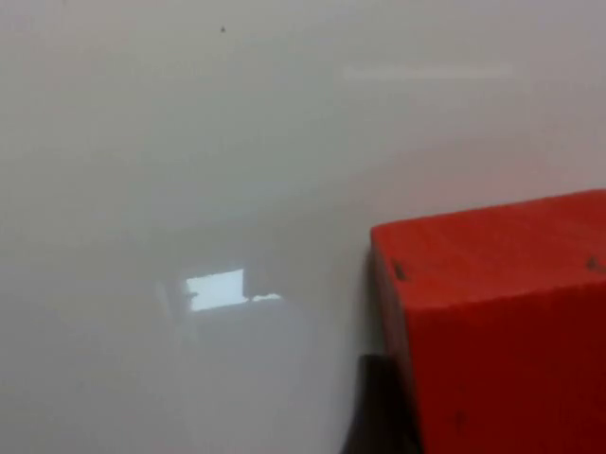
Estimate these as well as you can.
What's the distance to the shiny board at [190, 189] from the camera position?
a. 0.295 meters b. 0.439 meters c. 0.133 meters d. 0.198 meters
c
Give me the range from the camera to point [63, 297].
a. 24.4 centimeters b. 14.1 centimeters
b
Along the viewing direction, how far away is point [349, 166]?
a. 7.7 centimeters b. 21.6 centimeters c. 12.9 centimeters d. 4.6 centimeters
c
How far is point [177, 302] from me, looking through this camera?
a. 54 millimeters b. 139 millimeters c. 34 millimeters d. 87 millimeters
b
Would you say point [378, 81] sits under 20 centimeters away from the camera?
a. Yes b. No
a
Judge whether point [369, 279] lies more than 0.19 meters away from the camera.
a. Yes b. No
b
